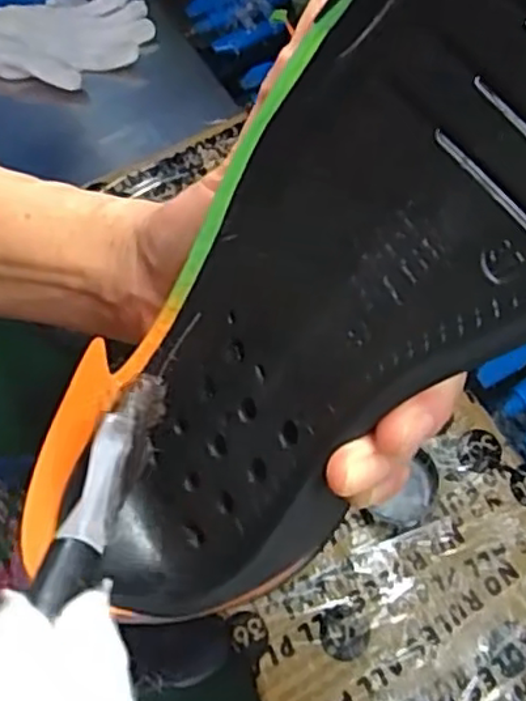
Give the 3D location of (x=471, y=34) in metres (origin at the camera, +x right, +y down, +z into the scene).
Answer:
(0.050, -0.076, 0.170)

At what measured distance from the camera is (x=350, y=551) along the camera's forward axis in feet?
1.82

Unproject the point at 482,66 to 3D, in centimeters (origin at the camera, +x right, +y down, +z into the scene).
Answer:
(5.3, -6.9, 17.1)

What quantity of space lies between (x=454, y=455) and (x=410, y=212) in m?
0.41

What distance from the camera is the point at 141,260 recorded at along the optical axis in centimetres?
25.7

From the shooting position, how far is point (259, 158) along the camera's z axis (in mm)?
211

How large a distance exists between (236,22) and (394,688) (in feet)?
2.31

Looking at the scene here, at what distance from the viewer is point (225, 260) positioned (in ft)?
0.75

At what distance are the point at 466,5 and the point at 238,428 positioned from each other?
0.14 metres

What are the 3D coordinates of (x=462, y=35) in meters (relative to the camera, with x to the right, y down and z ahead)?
(0.048, -0.076, 0.171)

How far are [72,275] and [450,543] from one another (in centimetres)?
37.9

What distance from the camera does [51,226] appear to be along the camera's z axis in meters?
0.28

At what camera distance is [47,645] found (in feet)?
0.62

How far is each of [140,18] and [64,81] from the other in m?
0.12

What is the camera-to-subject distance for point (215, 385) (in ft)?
0.79

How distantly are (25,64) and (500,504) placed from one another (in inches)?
24.67

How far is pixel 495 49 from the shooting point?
167 millimetres

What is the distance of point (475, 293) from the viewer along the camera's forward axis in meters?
0.18
